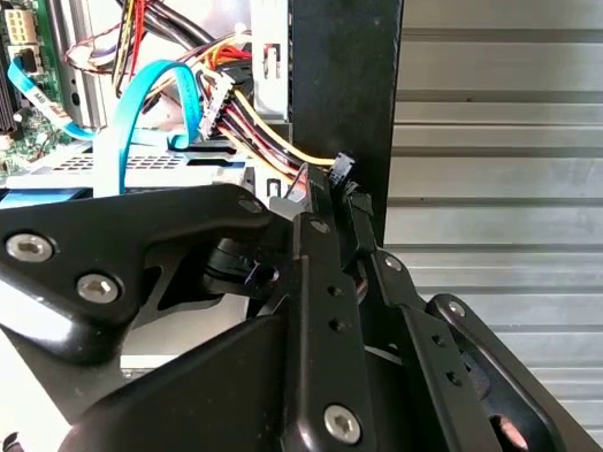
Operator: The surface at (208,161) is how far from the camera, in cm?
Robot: Looking through the camera, the surface at (208,161) is about 22 cm away.
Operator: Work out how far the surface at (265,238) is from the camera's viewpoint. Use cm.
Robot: The surface at (265,238) has a depth from the camera of 12 cm.
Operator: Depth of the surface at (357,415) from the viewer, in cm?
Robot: The surface at (357,415) appears at a camera distance of 7 cm.
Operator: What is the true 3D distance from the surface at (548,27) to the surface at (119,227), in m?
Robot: Measured in 3D, the distance from the surface at (548,27) to the surface at (119,227) is 0.33 m.
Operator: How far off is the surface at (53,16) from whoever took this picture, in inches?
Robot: Measured from the camera, the surface at (53,16) is 11 in away.
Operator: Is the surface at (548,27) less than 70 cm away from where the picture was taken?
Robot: Yes
